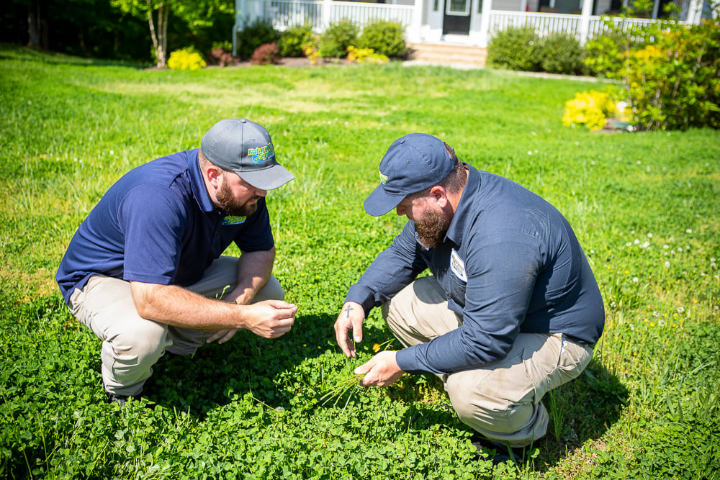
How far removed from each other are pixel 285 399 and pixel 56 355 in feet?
4.48

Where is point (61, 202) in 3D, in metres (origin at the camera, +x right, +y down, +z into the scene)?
(-3.12, -0.39, 5.76)

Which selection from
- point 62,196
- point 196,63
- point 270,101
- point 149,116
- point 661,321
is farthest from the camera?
point 196,63

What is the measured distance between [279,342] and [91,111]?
25.9 feet

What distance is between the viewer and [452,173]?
109 inches

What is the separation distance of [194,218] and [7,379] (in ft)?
4.32

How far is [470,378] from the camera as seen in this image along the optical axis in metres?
2.83

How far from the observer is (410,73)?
1653cm

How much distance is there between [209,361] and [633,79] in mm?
11180

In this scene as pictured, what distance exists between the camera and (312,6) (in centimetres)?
2184

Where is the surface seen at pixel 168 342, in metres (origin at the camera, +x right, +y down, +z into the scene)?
(-1.04, 0.55, 2.98)

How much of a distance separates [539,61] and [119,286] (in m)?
18.4

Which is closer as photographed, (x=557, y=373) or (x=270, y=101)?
(x=557, y=373)

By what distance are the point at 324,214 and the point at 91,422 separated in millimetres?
3531

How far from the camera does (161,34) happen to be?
67.6ft

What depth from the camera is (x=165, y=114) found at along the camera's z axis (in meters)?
10.0

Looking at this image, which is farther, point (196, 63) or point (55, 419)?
point (196, 63)

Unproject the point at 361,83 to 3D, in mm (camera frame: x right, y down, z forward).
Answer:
(30, -4353, 15359)

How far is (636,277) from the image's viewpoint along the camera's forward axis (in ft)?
15.9

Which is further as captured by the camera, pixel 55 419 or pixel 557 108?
pixel 557 108

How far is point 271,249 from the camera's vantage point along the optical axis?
12.3 ft

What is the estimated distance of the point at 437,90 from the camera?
14750mm

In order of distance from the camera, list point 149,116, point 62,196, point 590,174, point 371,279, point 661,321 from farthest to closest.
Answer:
point 149,116
point 590,174
point 62,196
point 661,321
point 371,279
